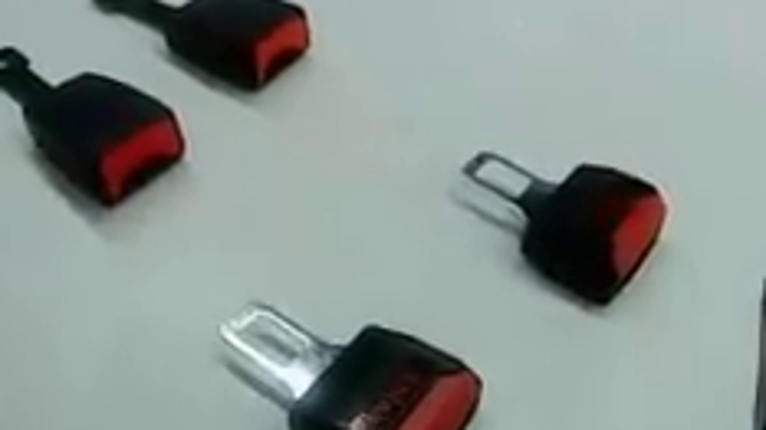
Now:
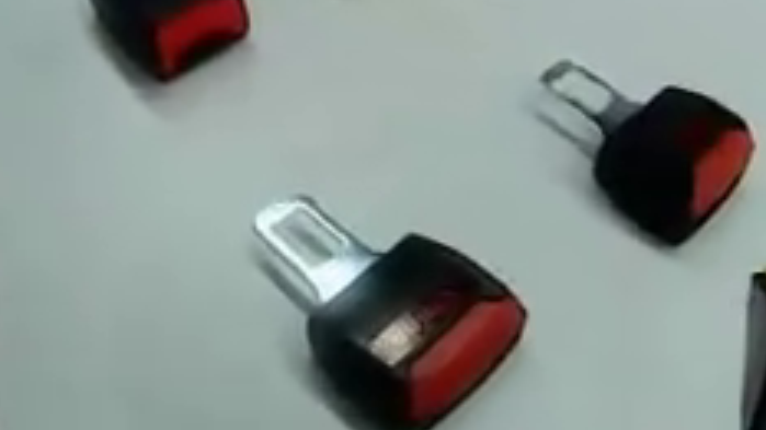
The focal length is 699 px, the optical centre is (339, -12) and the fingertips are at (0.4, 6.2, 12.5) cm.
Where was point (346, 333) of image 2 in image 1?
[325, 420]
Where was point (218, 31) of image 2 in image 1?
[157, 155]
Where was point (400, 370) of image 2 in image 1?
out of view
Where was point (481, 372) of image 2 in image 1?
out of view
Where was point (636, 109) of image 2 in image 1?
[553, 189]
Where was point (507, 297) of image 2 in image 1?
[463, 370]
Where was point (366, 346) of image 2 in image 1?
[346, 428]
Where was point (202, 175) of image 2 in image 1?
[159, 292]
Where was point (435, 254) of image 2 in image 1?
[393, 341]
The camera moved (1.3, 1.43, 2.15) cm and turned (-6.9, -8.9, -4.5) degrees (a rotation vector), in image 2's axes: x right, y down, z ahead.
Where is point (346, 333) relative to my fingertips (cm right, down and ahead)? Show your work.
Same point in image 1: (325, 420)
Lens distortion: too large to triangulate
Depth ≈ 17.3 cm
Right of the camera ≈ 0.2 cm
Down from the camera ≈ 9.4 cm
Offset = (right, down, depth) - fingertips = (0.2, 9.4, 17.3) - (0.4, 6.2, 12.5) = (-0.2, 3.2, 4.8) cm
Between the fingers? no
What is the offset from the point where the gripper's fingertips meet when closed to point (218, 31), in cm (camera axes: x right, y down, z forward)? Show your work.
Same point in image 1: (157, 155)
Lens distortion: too large to triangulate
Depth ≈ 29.4 cm
Right of the camera = (x - centre x) × depth / focal length = (218 - 339) × 29.4 / 699 = -5.1 cm
Down from the camera = (y - centre y) × depth / focal length = (31 - (-12)) × 29.4 / 699 = 1.8 cm
Offset = (right, down, depth) - fingertips = (-5.1, 1.8, 29.4) - (0.4, 6.2, 12.5) = (-5.5, -4.4, 16.9) cm
Between the fingers? no
